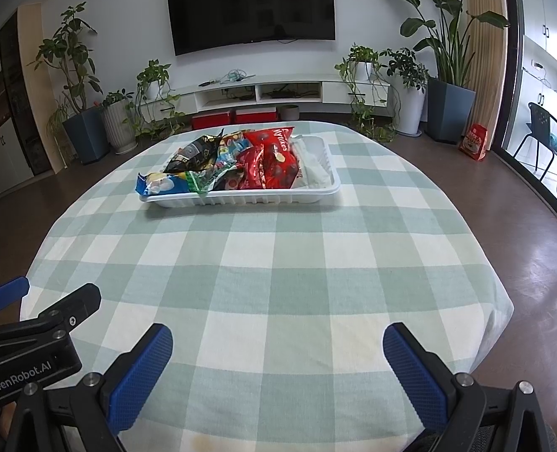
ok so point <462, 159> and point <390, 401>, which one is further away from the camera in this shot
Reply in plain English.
The farther one is point <462, 159>.
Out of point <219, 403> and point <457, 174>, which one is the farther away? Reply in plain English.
Looks like point <457, 174>.
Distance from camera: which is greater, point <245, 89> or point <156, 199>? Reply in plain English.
Point <245, 89>, by depth.
